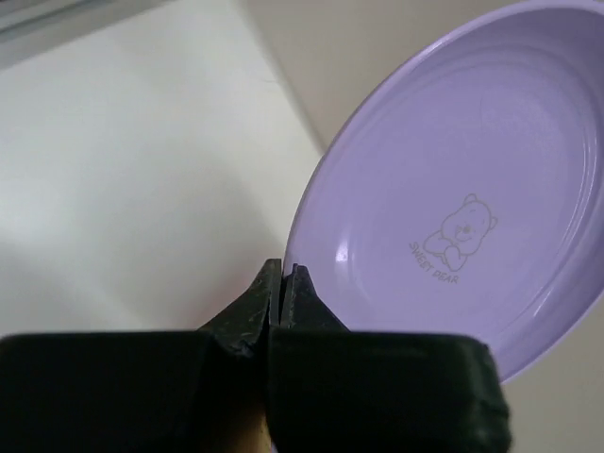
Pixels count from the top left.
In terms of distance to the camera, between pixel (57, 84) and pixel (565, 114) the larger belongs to pixel (57, 84).
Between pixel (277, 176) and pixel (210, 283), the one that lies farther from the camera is pixel (277, 176).
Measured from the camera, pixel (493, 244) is 18.6 cm away.
